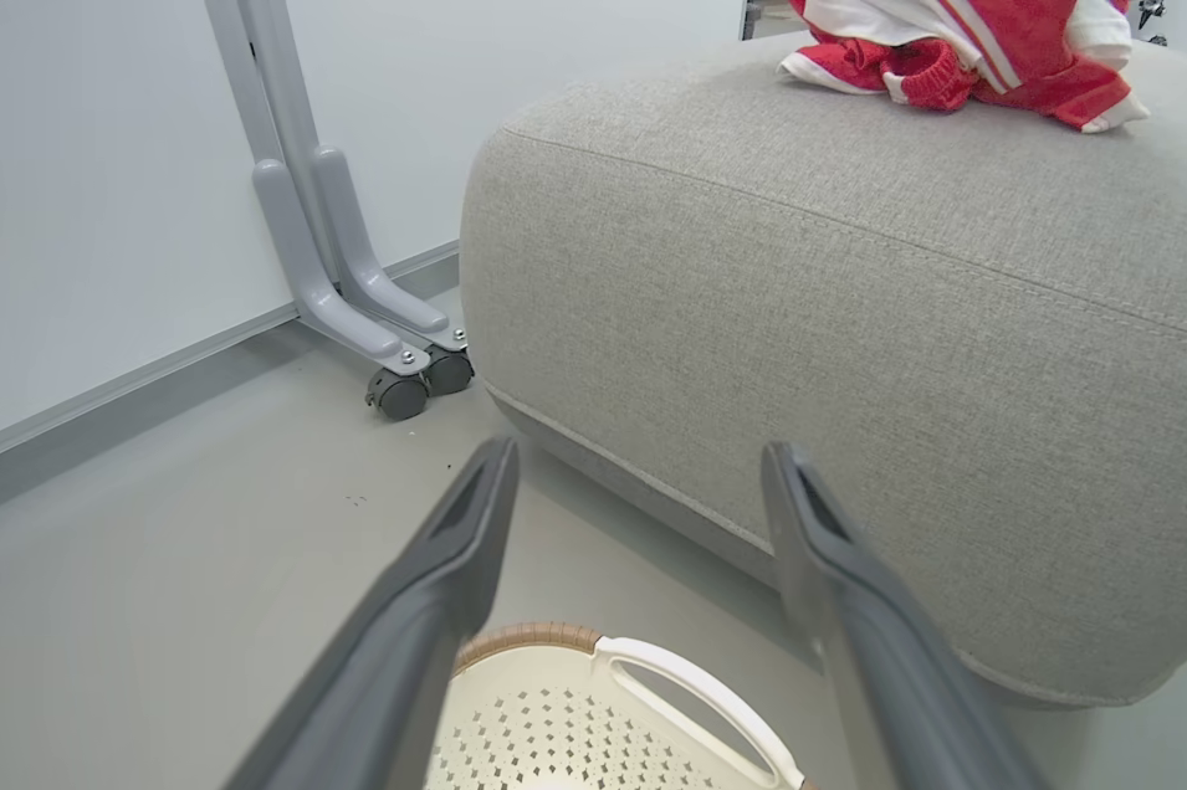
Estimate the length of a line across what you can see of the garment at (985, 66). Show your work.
Actual size ≈ 19.7 cm
Edge pixels: (782, 66), (1121, 66)
Size in the image = 1121 - 782 = 339 px
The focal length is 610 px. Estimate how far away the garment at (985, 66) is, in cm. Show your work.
Depth = focal length · actual size / size in the image = 610 · 19.7 / 339 = 35.4 cm
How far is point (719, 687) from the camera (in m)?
0.28
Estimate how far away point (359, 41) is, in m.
0.64
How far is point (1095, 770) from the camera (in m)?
0.41
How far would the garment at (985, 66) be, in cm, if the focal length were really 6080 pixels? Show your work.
Depth = focal length · actual size / size in the image = 6080 · 19.7 / 339 = 353.3 cm
